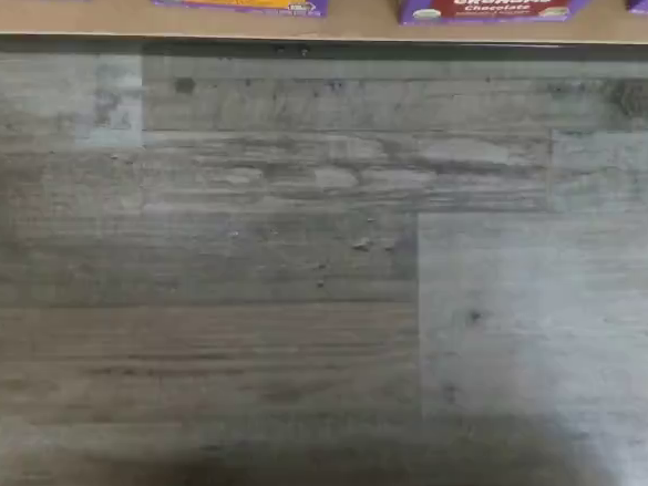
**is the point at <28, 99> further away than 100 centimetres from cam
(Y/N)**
N

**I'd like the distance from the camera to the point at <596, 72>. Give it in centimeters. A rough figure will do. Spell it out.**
sixty-two centimetres

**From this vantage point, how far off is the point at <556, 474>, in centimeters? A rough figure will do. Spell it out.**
sixty-one centimetres

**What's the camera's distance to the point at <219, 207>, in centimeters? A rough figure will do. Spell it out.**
sixty centimetres

